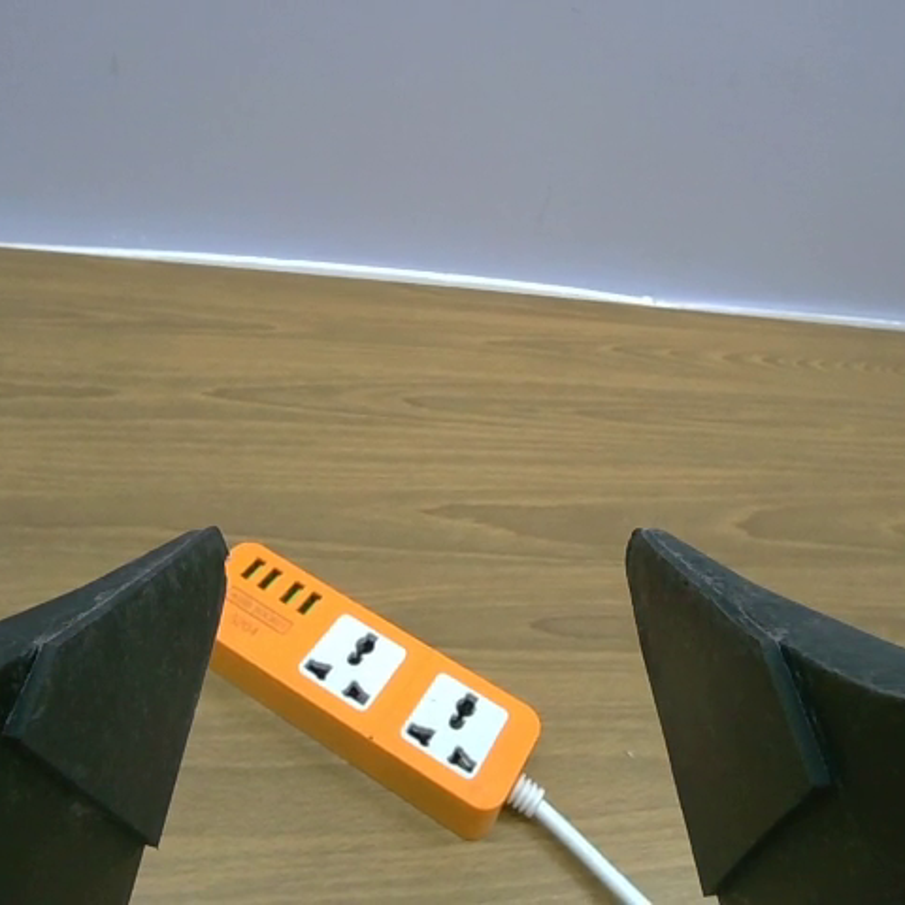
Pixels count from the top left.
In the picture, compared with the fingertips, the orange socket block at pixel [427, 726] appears lower.
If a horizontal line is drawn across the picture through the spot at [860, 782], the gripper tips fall above it.
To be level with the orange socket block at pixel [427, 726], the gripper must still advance 0.8 inches.
